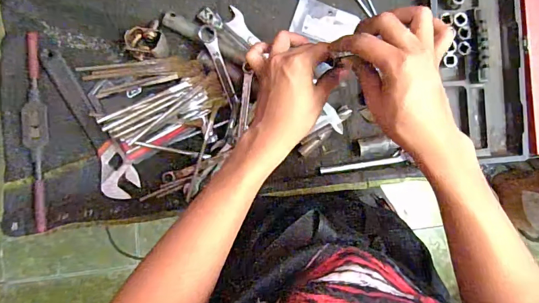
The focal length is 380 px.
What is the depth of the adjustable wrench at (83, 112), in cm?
54.7
